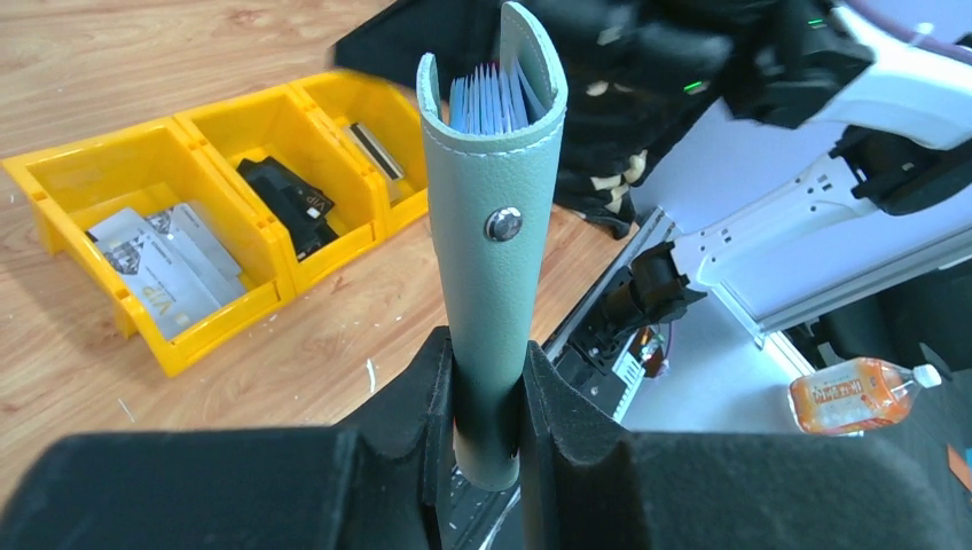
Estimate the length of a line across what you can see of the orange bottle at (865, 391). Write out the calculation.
True size ≈ 10.6 cm
Edges: (859, 358), (873, 427)
Size in pixels = √((873 - 859)² + (427 - 358)²) = 70 px
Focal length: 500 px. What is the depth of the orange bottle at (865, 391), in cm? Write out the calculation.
Depth = focal length · true size / size in pixels = 500 · 10.6 / 70 = 75.7 cm
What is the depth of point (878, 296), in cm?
240.9
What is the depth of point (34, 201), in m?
0.333
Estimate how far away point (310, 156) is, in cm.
51.7
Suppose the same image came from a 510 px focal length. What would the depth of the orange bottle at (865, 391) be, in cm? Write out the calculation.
Depth = focal length · true size / size in pixels = 510 · 10.6 / 70 = 77.2 cm
